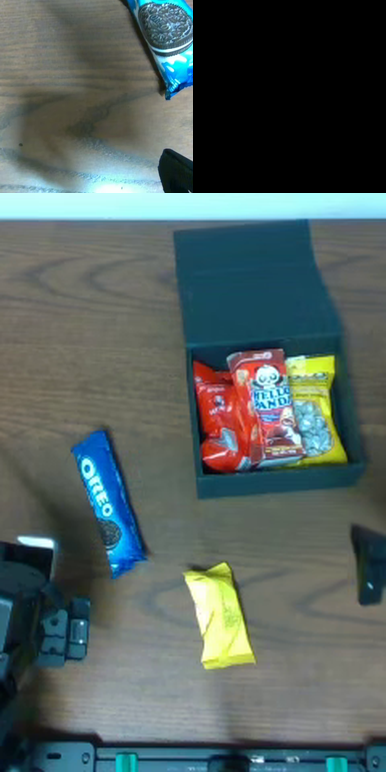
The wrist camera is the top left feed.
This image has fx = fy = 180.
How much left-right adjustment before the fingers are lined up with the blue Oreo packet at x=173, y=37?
Right 7.0 cm.
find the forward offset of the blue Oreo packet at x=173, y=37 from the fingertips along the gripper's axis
6.1 cm.
